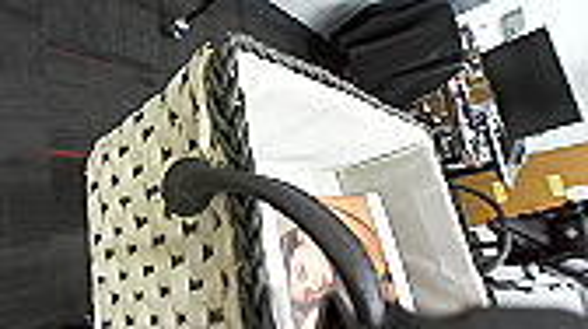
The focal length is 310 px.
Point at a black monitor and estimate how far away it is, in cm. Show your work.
Pixel: (537, 103)
Endpoints: (513, 43), (545, 128)
Apparent size = √((545 - 513)² + (128 - 43)²) = 91 px
True size ≈ 54.1 cm
Distance from the camera = focal length × true size / apparent size = 310 × 54.1 / 91 = 184.3 cm
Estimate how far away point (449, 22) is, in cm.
137.8
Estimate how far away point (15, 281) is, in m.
0.74
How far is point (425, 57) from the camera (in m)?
1.42
